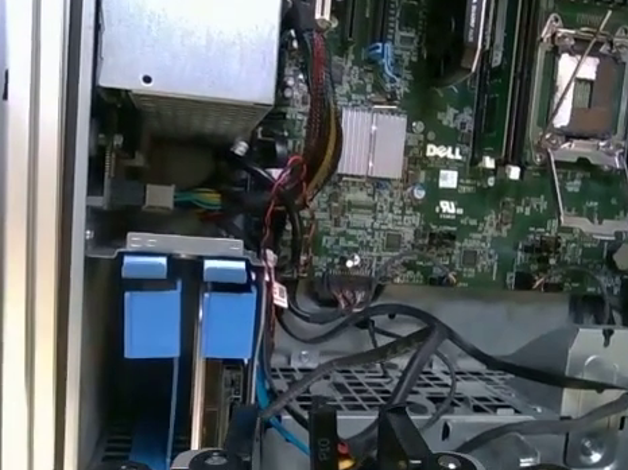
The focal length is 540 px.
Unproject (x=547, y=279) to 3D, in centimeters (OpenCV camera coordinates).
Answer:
(17.0, 3.3, 40.0)

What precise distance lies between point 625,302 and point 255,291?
330 mm

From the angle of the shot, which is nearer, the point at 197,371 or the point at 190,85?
the point at 190,85

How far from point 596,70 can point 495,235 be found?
5.35 inches

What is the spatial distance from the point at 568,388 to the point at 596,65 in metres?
0.229

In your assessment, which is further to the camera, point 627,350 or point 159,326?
point 627,350

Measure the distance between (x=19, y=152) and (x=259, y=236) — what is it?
16.6cm

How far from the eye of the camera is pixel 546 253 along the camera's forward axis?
0.399m

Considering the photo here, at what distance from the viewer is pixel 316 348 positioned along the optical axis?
370 mm

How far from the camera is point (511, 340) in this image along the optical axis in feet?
1.345

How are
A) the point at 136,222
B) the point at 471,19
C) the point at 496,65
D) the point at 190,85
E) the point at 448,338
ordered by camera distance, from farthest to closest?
1. the point at 448,338
2. the point at 496,65
3. the point at 471,19
4. the point at 136,222
5. the point at 190,85

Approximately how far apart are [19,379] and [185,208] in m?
0.176

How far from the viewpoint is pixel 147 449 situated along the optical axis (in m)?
0.264

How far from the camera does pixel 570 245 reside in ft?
1.330

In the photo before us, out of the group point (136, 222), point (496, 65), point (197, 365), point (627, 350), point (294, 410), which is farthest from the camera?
point (496, 65)

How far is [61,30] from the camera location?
329 millimetres

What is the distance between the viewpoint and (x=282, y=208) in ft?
0.974

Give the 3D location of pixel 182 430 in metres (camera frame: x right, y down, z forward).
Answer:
(-0.061, 0.091, 0.240)

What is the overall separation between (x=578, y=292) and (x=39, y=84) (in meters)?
0.401

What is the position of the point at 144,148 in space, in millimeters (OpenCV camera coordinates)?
(-76, -39, 238)

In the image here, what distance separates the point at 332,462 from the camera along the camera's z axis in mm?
157

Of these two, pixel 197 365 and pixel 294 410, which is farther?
pixel 294 410

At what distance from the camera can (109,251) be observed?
200mm
